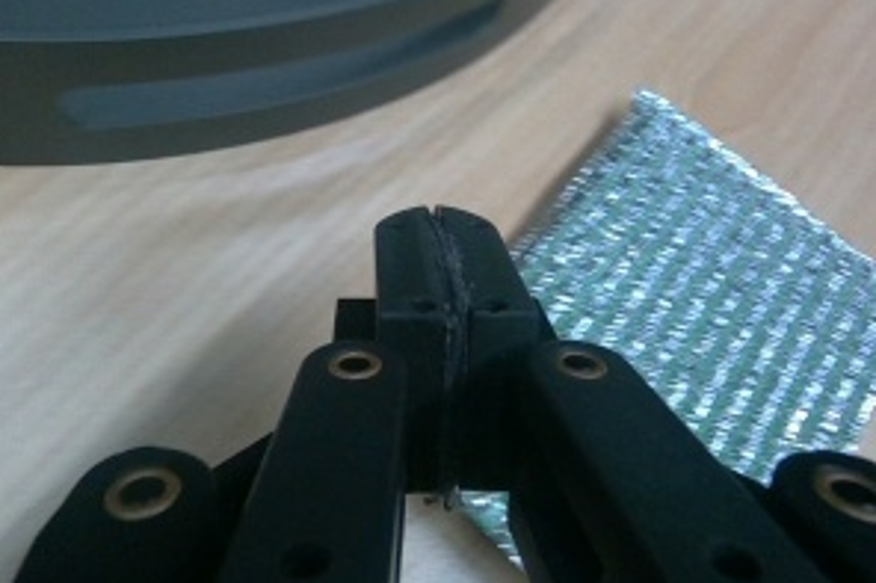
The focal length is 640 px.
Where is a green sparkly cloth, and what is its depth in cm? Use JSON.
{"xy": [685, 270], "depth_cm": 15.3}
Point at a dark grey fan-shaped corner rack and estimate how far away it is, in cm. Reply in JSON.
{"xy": [128, 51], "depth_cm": 12.2}
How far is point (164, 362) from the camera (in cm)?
13.4
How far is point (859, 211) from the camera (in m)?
0.195
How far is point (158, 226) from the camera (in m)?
0.147
